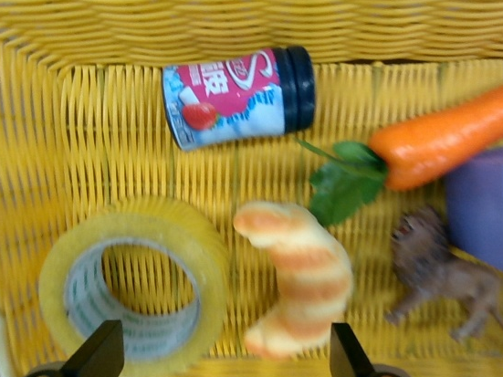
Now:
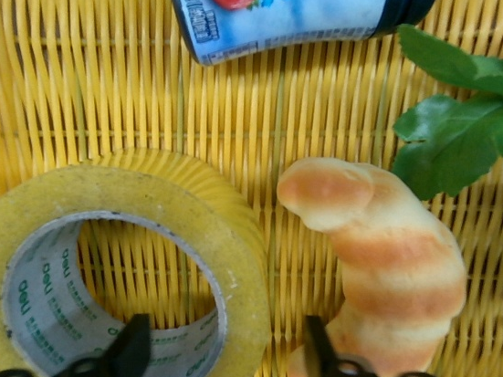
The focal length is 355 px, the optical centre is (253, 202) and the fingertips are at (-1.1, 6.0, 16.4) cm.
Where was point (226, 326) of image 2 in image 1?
[200, 307]
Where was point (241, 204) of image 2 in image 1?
[212, 230]
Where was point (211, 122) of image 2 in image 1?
[192, 177]
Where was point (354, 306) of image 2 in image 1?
[283, 295]
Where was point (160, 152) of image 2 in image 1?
[158, 197]
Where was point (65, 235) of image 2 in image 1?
[99, 252]
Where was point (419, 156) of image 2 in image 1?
[325, 198]
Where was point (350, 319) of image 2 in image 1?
[282, 304]
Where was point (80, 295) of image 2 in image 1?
[104, 291]
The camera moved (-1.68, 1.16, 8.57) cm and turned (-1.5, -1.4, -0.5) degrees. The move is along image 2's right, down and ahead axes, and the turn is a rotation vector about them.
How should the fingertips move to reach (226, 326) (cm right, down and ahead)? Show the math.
Match in image 1: (200, 307)
Lens distortion: small
Without the rotation = (200, 307) rotated by (1.5, 1.4, 0.5) degrees = (208, 296)
Shift in y = 296 - 326 = -30 px
Pixels from centre = 296 - 202 = 94 px
Depth = (focal length * move down - pixels from centre * move ahead) / shift = (355 * 1.16 - 94 * 8.57) / (-30) = (411.8 - 805.58) / (-30) = -393.78 / (-30) = 13.1 cm
Right of the camera = (x - centre x) * depth / focal length = (226 - 253) * 13.1 / 355 = -1.0 cm
Down from the camera = (y - centre y) * depth / focal length = (326 - 202) * 13.1 / 355 = 4.6 cm
From the fingertips = (right, down, depth) - fingertips = (-1.0, 4.6, 13.1) - (-1.1, 6.0, 16.4) = (0.1, -1.4, -3.3) cm
Is that point where the fingertips would close? maybe
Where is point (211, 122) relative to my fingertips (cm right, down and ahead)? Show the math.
Match in image 1: (192, 177)
Lens distortion: small
Without the rotation = (192, 177) rotated by (1.5, 1.4, 0.5) degrees = (201, 167)
Shift in y = 167 - 122 = 45 px
Pixels from centre = 167 - 202 = -35 px
Depth = (focal length * move down - pixels from centre * move ahead) / shift = (355 * 1.16 - (-35) * 8.57) / 45 = (411.8 - (-299.95)) / 45 = 711.75 / 45 = 15.8 cm
Right of the camera = (x - centre x) * depth / focal length = (211 - 253) * 15.8 / 355 = -1.9 cm
Down from the camera = (y - centre y) * depth / focal length = (122 - 202) * 15.8 / 355 = -3.6 cm
From the fingertips = (right, down, depth) - fingertips = (-1.9, -3.6, 15.8) - (-1.1, 6.0, 16.4) = (-0.8, -9.6, -0.6) cm
Is that point where the fingertips would close? no
